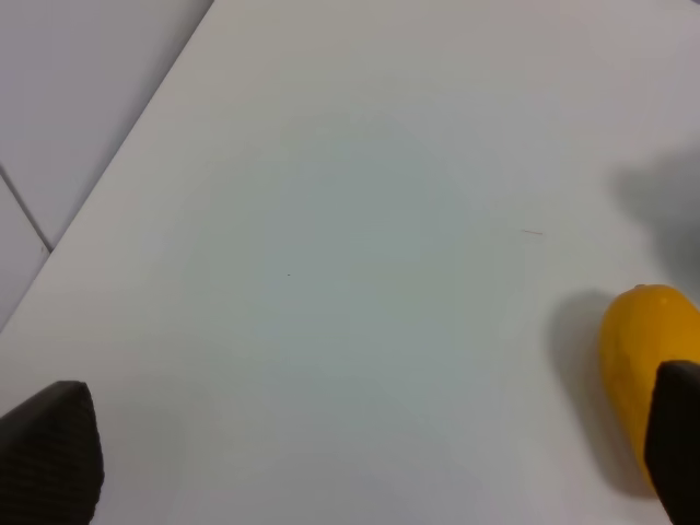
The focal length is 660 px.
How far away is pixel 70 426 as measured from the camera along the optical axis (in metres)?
0.108

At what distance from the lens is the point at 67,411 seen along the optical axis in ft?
0.351

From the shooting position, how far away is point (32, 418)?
0.327 feet

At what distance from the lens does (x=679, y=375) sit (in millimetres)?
115

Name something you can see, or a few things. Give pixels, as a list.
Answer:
- mango (646, 368)

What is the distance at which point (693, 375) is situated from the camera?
0.116 m

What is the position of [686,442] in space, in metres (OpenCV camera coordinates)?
(0.056, 0.029, 0.110)

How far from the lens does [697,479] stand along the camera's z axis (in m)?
0.107

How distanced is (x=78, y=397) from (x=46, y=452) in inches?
0.59

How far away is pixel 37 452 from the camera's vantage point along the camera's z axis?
97mm

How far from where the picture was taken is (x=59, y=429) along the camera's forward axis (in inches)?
4.07

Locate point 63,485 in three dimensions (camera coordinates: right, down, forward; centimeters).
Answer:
(-4.5, 3.5, 10.6)
